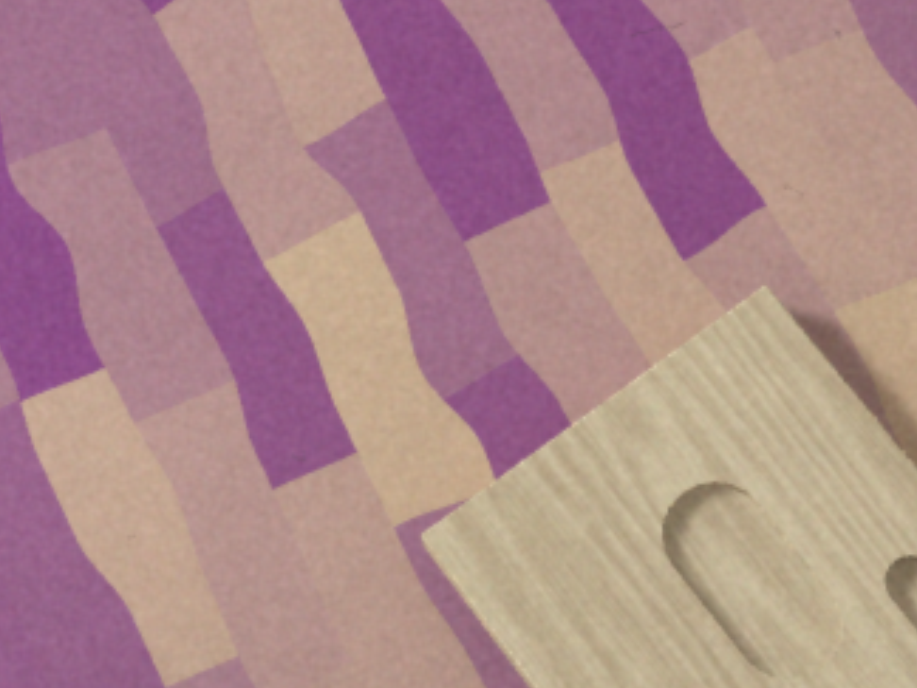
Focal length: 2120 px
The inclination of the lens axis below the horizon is 71°.
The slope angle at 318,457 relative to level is 0°.
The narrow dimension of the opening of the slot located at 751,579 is 1in.
